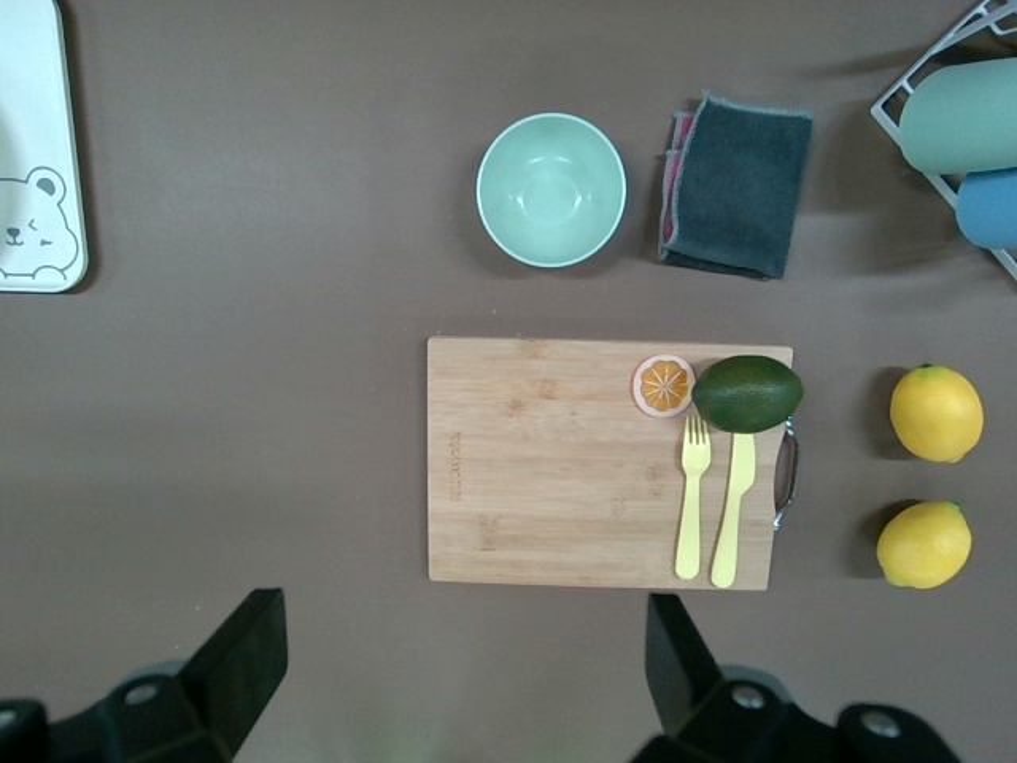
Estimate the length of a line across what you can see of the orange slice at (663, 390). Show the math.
Physical size ~ 5.6 cm
Opposite edges: (663, 355), (663, 417)
Size in the image = 417 - 355 = 62 px
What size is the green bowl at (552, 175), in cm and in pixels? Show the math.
Physical size ~ 12.1 cm
Opposite edges: (551, 113), (551, 266)
Size in the image = 266 - 113 = 153 px
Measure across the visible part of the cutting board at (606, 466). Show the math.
Physical size ~ 23.6 cm
Opposite edges: (604, 586), (610, 343)
Size in the image = sqrt((610 - 604)**2 + (586 - 343)**2) = 243 px
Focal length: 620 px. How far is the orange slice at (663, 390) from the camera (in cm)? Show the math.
Distance from the camera = focal length * physical size / size in the image = 620 * 5.6 / 62 = 56.0 cm
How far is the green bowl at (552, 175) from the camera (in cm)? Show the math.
Distance from the camera = focal length * physical size / size in the image = 620 * 12.1 / 153 = 49.0 cm
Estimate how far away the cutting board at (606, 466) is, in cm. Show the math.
Distance from the camera = focal length * physical size / size in the image = 620 * 23.6 / 243 = 60.2 cm
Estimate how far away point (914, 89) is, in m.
0.472
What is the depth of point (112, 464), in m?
0.602
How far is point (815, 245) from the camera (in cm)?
54.6
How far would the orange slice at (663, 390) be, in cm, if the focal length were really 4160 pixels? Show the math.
Distance from the camera = focal length * physical size / size in the image = 4160 * 5.6 / 62 = 375.7 cm
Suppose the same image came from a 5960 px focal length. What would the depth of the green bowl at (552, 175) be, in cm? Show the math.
Distance from the camera = focal length * physical size / size in the image = 5960 * 12.1 / 153 = 471.3 cm
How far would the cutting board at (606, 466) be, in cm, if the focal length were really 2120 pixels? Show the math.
Distance from the camera = focal length * physical size / size in the image = 2120 * 23.6 / 243 = 205.9 cm
